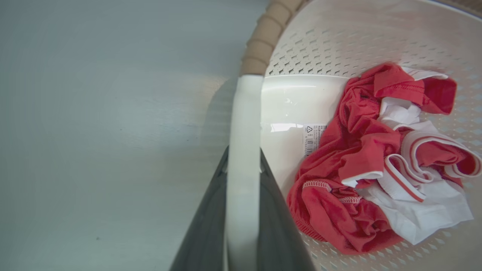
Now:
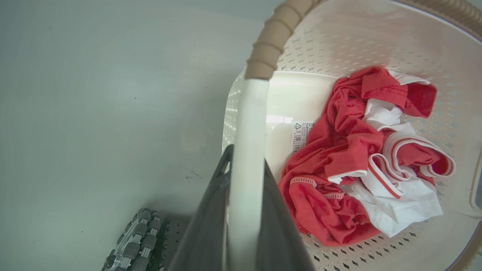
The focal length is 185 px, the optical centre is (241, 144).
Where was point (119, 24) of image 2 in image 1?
[93, 126]
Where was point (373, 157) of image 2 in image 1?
moved
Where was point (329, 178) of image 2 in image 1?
moved
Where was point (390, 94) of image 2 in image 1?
moved
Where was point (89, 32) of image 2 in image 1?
[42, 144]
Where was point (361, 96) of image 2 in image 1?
moved
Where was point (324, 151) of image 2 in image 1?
moved
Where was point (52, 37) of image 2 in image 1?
out of view
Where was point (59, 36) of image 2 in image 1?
out of view
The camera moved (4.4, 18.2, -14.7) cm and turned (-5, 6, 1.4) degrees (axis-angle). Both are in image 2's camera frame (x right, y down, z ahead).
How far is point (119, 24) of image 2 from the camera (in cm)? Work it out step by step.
Same point in image 1: (93, 126)
Lens distortion: too large to triangulate
Depth ≈ 31.3 cm
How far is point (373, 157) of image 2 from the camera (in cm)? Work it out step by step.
Same point in image 1: it moved, so can't triangulate
Depth ≈ 17.6 cm
